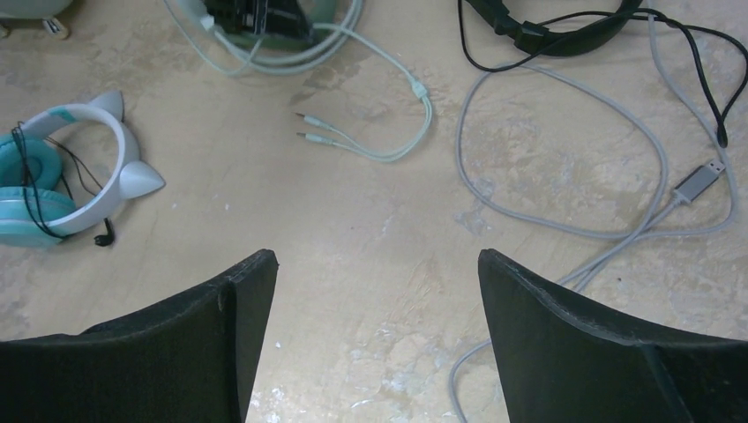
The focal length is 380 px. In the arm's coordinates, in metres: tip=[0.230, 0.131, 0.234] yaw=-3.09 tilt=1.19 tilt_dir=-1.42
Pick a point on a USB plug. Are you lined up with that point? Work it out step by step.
USB plug: at (707, 172)
Where the gripper would land if it went straight down: (435, 300)
Gap right in the image ~ 0.242 m
Gap up in the image ~ 0.105 m
Image right, in the arm's axes = (cos(yaw), sin(yaw)) = (cos(-3.09), sin(-3.09)) = (-0.999, -0.052)
Image up, in the arm's axes = (-sin(yaw), cos(yaw)) = (0.052, -0.999)
Move = gap right * image right + gap up * image up = 0.242 * (-0.999, -0.052) + 0.105 * (0.052, -0.999) = (-0.236, -0.117) m
Target = tip + move = (0.230, 0.131) + (-0.236, -0.117) = (-0.006, 0.014) m
Length of the move = sqrt((-0.236)**2 + (-0.117)**2) = 0.263 m
Lined up (within 0.02 m)? 0.263 >= 0.02, so no
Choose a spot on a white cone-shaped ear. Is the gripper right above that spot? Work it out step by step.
White cone-shaped ear: at (141, 180)
Where the gripper would land if it went straight down: (435, 300)
Gap right in the image ~ -0.340 m
Gap up in the image ~ 0.143 m
Image right, in the arm's axes = (cos(yaw), sin(yaw)) = (cos(-3.09), sin(-3.09)) = (-0.999, -0.052)
Image up, in the arm's axes = (-sin(yaw), cos(yaw)) = (0.052, -0.999)
Move = gap right * image right + gap up * image up = -0.340 * (-0.999, -0.052) + 0.143 * (0.052, -0.999) = (0.347, -0.125) m
Target = tip + move = (0.230, 0.131) + (0.347, -0.125) = (0.577, 0.006) m
Length of the move = sqrt(0.347**2 + (-0.125)**2) = 0.369 m
Lined up (within 0.02 m)? 0.369 >= 0.02, so no
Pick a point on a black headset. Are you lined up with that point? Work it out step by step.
Black headset: at (534, 37)
Where the gripper would land if it went straight down: (435, 300)
Gap right in the image ~ 0.106 m
Gap up in the image ~ 0.238 m
Image right, in the arm's axes = (cos(yaw), sin(yaw)) = (cos(-3.09), sin(-3.09)) = (-0.999, -0.052)
Image up, in the arm's axes = (-sin(yaw), cos(yaw)) = (0.052, -0.999)
Move = gap right * image right + gap up * image up = 0.106 * (-0.999, -0.052) + 0.238 * (0.052, -0.999) = (-0.094, -0.243) m
Target = tip + move = (0.230, 0.131) + (-0.094, -0.243) = (0.136, -0.112) m
Length of the move = sqrt((-0.094)**2 + (-0.243)**2) = 0.261 m
Lined up (within 0.02 m)? 0.261 >= 0.02, so no
